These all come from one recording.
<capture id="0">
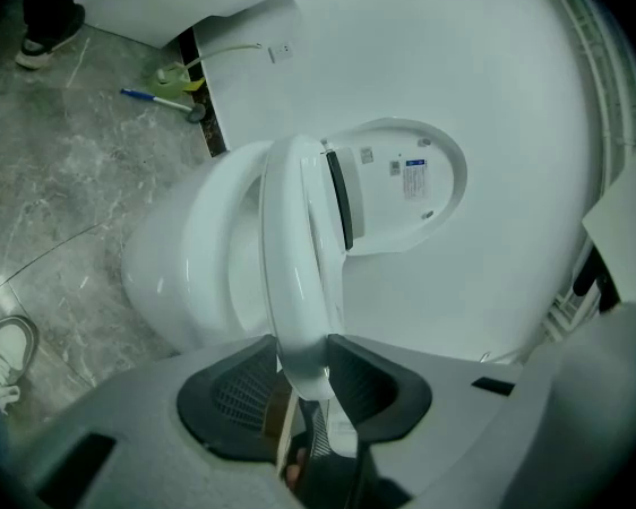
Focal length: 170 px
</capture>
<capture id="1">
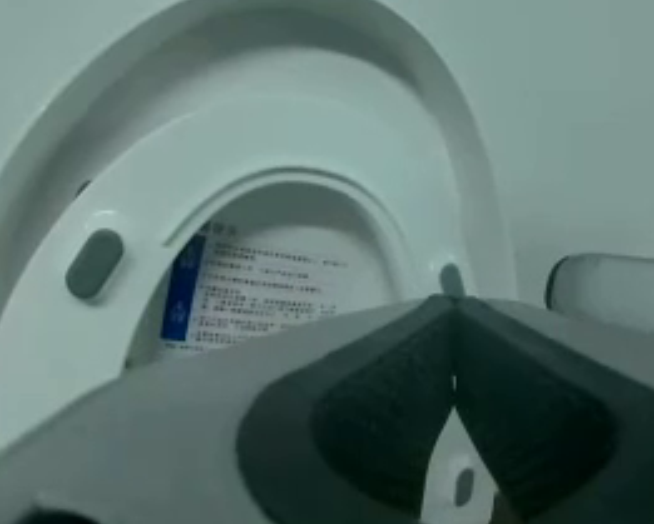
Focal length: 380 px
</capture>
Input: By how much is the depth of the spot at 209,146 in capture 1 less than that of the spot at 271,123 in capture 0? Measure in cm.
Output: 28.6 cm
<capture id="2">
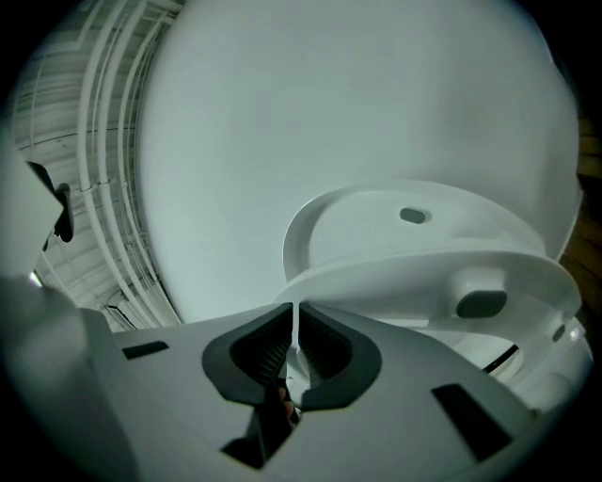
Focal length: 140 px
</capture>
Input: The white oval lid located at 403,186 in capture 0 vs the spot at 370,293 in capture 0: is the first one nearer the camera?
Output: Yes
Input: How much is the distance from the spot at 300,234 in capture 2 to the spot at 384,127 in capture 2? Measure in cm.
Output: 25.7 cm
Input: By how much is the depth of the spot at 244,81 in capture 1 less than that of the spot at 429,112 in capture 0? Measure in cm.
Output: 19.9 cm
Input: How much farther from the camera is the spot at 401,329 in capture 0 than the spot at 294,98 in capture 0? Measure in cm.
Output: 50.9 cm
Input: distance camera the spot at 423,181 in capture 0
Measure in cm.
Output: 53.5 cm
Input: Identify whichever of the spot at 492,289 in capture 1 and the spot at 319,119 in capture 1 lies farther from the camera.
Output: The spot at 492,289 in capture 1
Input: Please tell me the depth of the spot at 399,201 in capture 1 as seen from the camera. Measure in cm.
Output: 31.1 cm
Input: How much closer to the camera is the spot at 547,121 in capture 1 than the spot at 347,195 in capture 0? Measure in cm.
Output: 18.2 cm
